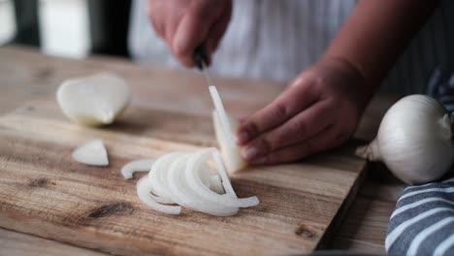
the depth at the onion slice at 206,190? Reply in plain English. Roughly 764 mm.
The onion piece at 94,98 is how far from the camera? Reply in plain English. I'd estimate 910 mm.
If you measured from the camera, would the surface at 156,217 or the surface at 41,138 be closer? Reply in plain English. The surface at 156,217, by the look of it.
The onion slice at 206,190 and the onion piece at 94,98: distance? Reply in plain English. ~212 mm
Along the viewing direction, how far away is the surface at 287,62? Reply in plain English. 1100 mm from the camera.
Need depth of the surface at 273,43 from the camera. Reply in plain English. Approximately 1091 mm.
